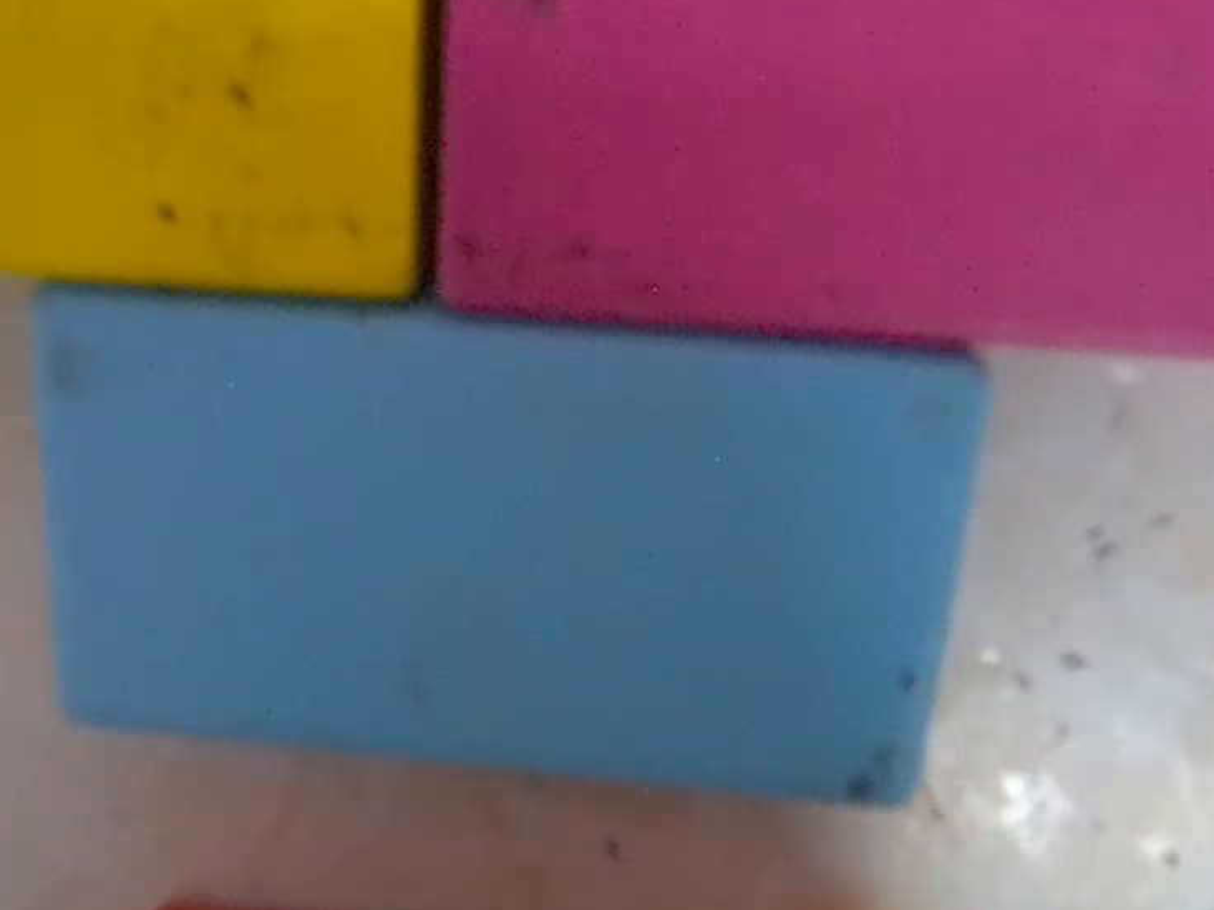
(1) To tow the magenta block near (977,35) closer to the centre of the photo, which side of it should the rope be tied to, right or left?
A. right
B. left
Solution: B
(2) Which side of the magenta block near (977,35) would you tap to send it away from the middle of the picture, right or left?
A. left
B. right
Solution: A
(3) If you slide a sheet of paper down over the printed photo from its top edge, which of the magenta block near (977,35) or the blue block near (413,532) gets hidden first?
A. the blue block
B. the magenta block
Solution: B
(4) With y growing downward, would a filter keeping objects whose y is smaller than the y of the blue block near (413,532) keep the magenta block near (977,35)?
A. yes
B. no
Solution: A
